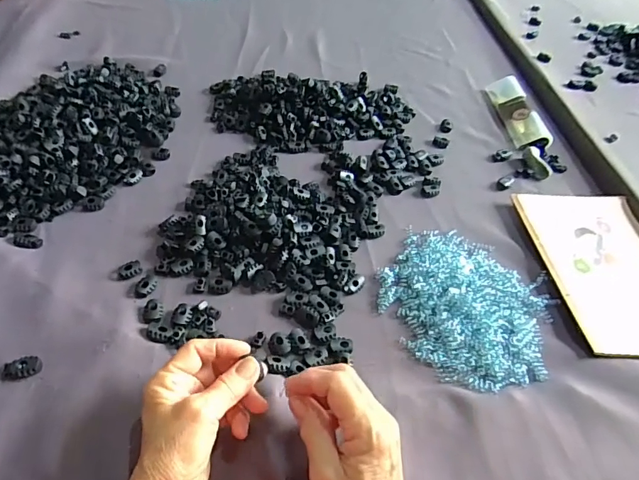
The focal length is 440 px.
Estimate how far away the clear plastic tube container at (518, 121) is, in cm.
63.5
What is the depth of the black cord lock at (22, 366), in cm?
35.1
